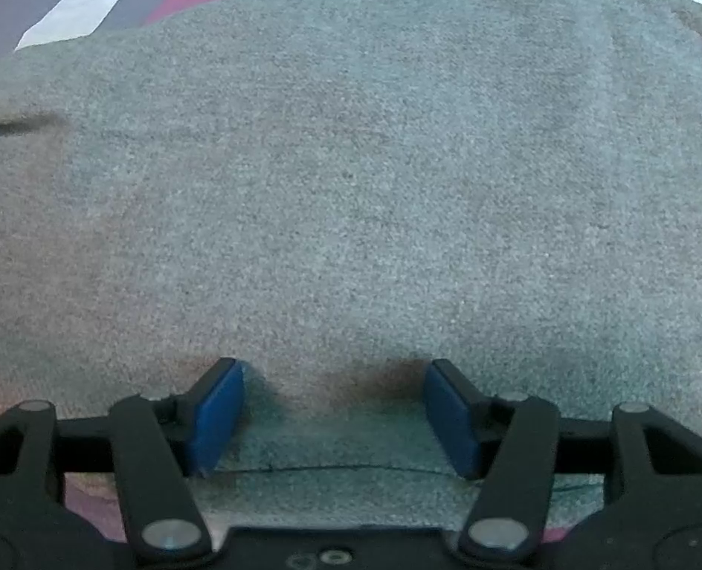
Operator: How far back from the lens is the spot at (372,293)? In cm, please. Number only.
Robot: 16.3
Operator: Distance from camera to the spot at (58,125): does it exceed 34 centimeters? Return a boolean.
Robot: false
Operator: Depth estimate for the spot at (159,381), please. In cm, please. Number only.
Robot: 14.9
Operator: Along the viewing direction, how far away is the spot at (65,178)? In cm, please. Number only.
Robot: 18.7
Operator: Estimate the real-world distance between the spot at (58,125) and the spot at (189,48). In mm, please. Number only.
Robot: 65
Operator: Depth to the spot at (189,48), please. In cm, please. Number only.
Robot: 21.5
